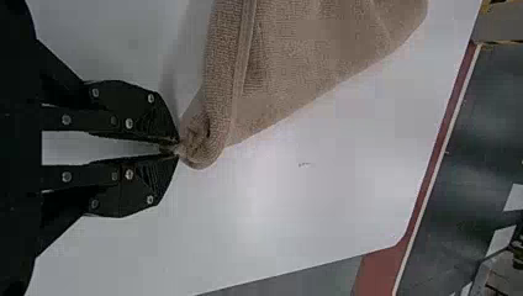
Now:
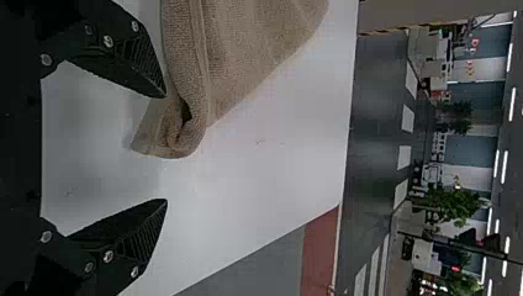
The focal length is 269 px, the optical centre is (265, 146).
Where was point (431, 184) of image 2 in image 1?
out of view
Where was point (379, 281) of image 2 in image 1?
out of view
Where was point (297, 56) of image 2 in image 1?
[374, 71]
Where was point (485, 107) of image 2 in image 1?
out of view
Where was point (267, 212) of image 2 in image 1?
[298, 241]
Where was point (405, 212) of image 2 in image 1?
[501, 264]
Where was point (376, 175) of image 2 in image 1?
[470, 211]
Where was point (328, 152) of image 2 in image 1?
[395, 185]
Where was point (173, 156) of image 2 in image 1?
[190, 170]
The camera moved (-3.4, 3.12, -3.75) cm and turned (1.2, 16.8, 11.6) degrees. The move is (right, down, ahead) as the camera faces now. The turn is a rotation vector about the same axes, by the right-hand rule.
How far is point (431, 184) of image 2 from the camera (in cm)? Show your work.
Same point in image 1: out of view, so can't triangulate
Depth ≈ 815.9 cm
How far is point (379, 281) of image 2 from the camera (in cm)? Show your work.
Same point in image 1: out of view, so can't triangulate
Depth ≈ 513.7 cm
